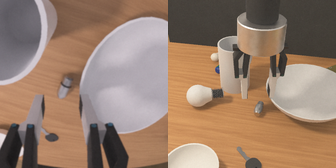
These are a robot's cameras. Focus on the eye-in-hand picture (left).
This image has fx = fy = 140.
The estimated depth of the spot at pixel (89, 33) from the camera is 175mm.
The plug at (64, 87) is at a depth of 190mm.
Straight-line distance, the plug at (64, 87) to the key at (50, 136): 131mm.
